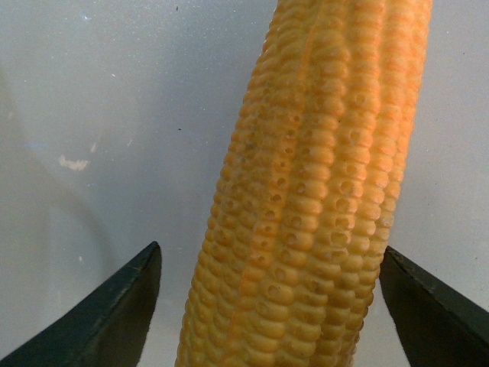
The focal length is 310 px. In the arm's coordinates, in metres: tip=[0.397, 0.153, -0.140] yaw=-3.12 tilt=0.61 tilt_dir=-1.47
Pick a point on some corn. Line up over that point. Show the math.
Corn: pixel (291, 255)
Spot straight below the gripper: (268, 255)
Error right in the image: about 0.004 m
Error up in the image: about 0.005 m
Image right, in the arm's axes = (cos(yaw), sin(yaw)) = (cos(-3.12), sin(-3.12)) = (-1.000, -0.022)
Image up, in the arm's axes = (-sin(yaw), cos(yaw)) = (0.022, -1.000)
Move = error right * image right + error up * image up = 0.004 * (-1.000, -0.022) + 0.005 * (0.022, -1.000) = (-0.004, -0.005) m
Goal = tip + move = (0.397, 0.153) + (-0.004, -0.005) = (0.393, 0.148) m
Length of the move = sqrt((-0.004)^2 + (-0.005)^2) = 0.006 m
Already lined up (within 0.02 m)? 0.006 < 0.02, so yes
